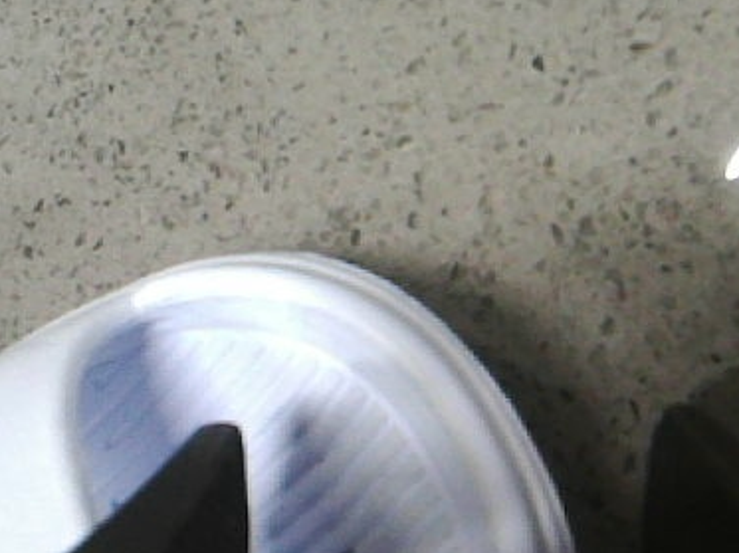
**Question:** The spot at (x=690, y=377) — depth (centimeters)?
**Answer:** 13.2 cm

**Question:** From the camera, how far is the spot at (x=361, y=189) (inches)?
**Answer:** 6.5 in

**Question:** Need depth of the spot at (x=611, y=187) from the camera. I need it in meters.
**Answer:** 0.145 m

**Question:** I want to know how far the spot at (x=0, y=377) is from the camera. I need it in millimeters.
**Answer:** 142 mm

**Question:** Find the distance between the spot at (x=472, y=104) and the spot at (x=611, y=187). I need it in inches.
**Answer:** 1.2 in

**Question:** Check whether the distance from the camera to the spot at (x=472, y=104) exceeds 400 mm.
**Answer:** no

